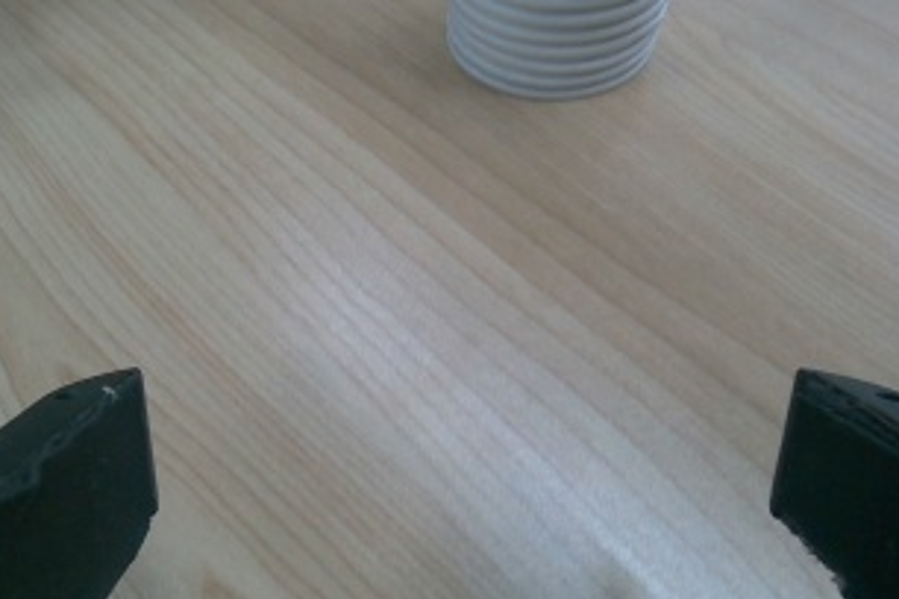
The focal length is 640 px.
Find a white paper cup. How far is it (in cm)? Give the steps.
Location: (550, 51)
Opposite edges: (450, 49), (650, 49)
Apparent span = 650 - 450 = 200 px
True span ~ 6.5 cm
Depth = focal length * true span / apparent span = 640 * 6.5 / 200 = 20.8 cm
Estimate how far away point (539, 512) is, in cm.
14.3
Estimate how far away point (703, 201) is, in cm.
18.4
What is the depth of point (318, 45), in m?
0.232
